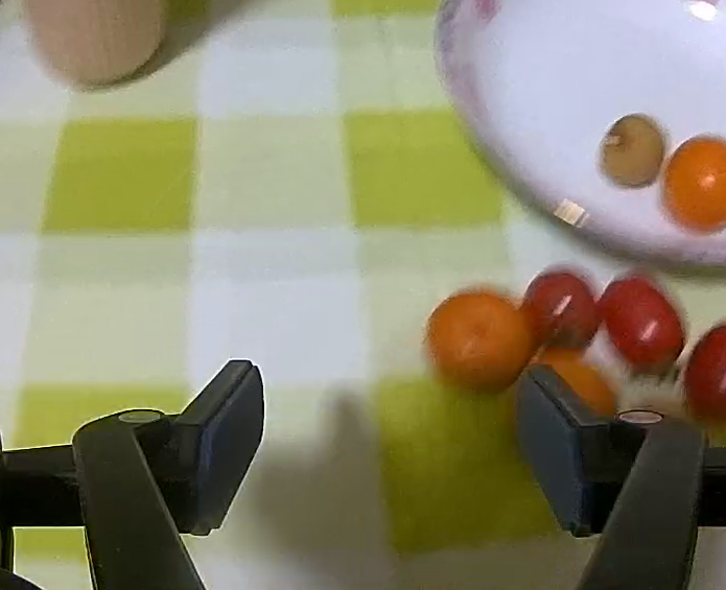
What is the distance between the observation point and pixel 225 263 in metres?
0.26

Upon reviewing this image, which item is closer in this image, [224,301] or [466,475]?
[466,475]

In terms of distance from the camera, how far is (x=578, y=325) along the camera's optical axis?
0.23 meters

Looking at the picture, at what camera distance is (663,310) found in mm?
238

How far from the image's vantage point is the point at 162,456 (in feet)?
0.35

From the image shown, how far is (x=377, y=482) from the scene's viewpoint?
8.88 inches

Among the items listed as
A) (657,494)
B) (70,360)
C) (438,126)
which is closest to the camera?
(657,494)

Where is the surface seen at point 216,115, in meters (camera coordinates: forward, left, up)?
(0.293, 0.057, 0.068)

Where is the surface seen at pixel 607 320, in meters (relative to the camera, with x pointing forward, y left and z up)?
(0.243, -0.078, -0.009)

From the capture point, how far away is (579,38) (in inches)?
12.46

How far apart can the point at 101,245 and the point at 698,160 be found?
0.21 meters

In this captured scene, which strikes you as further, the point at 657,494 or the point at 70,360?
the point at 70,360

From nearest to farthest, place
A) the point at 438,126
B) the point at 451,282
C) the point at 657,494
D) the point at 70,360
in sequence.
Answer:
the point at 657,494
the point at 70,360
the point at 451,282
the point at 438,126

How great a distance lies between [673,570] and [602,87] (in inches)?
10.66

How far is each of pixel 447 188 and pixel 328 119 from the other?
0.05 metres

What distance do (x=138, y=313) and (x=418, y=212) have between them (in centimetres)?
10.3

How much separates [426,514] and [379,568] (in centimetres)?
2.1

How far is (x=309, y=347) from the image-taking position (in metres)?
0.25

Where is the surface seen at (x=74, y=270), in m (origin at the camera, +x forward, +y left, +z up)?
(0.253, 0.098, 0.006)

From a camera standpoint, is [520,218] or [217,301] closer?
[217,301]

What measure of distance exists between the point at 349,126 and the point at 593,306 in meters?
0.12

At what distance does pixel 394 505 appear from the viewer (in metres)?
0.22

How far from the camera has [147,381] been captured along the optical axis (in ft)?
0.77
